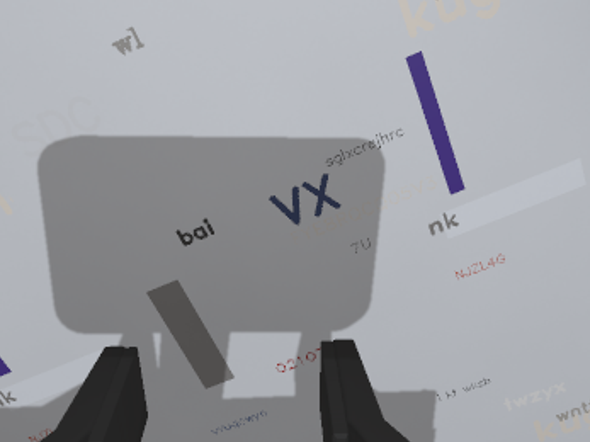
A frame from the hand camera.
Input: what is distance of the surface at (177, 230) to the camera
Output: 116 mm
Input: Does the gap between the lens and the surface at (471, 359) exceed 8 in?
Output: No
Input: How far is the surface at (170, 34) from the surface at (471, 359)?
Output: 103 mm
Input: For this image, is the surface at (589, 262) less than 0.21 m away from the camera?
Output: Yes
